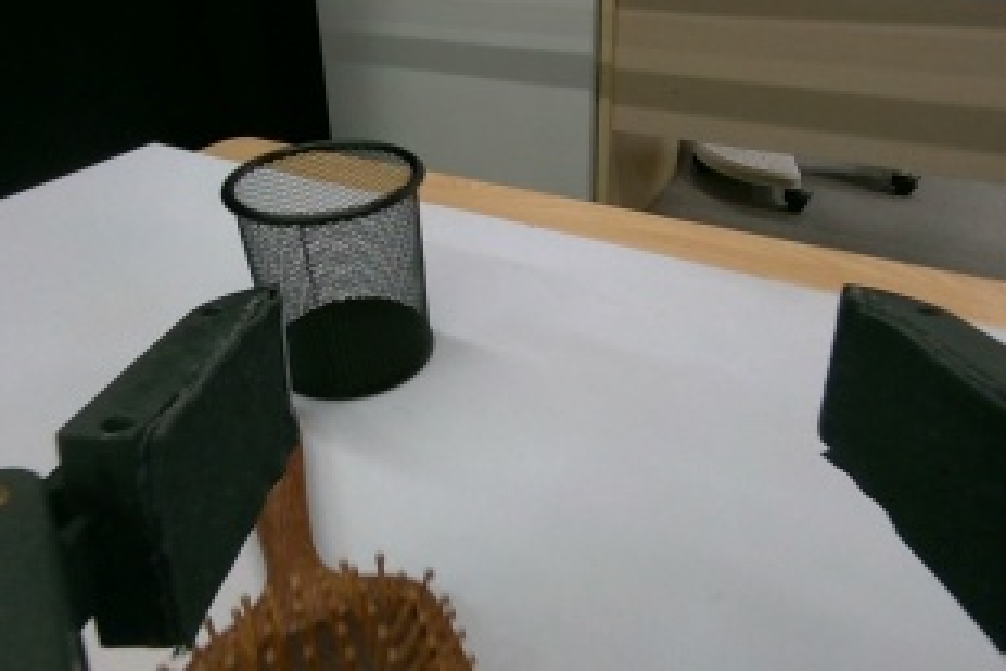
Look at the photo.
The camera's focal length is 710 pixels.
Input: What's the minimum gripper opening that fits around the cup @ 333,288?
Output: Measured across, the cup @ 333,288 comes to 7.5 centimeters.
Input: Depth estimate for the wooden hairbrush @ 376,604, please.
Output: The distance from the camera to the wooden hairbrush @ 376,604 is 21.1 centimeters.
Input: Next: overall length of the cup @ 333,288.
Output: Along its longest axis, the cup @ 333,288 measures 12.6 centimeters.
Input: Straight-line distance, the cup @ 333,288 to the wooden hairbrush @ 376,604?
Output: As the crow flies, the cup @ 333,288 to the wooden hairbrush @ 376,604 is 13.6 centimeters.
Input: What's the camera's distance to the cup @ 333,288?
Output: The cup @ 333,288 is at a depth of 30.4 centimeters.
